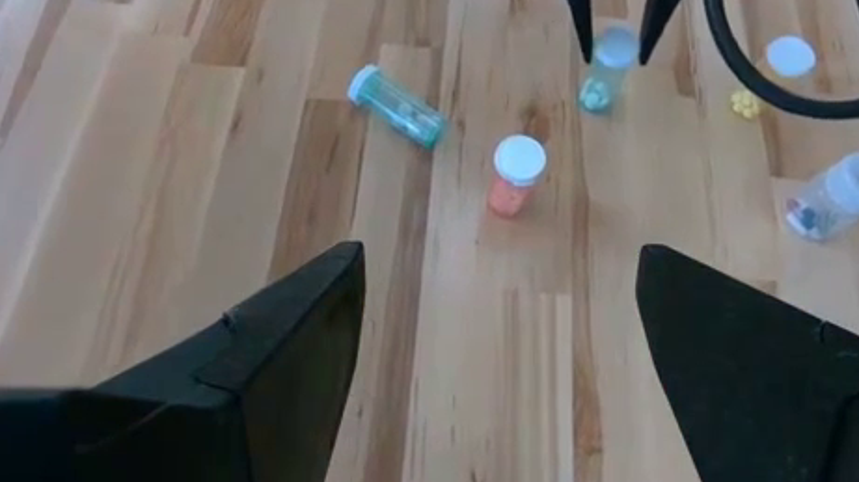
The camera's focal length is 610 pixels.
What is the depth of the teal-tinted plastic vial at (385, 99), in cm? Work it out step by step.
Real span: about 6.6 cm
Edges: (354, 76), (438, 138)
Apparent span = sqrt((438 - 354)^2 + (138 - 76)^2) = 104 px
Distance = focal length * real span / apparent span = 610 * 6.6 / 104 = 38.7 cm
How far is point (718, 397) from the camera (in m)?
0.081
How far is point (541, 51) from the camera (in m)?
0.430
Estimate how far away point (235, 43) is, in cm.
41.6
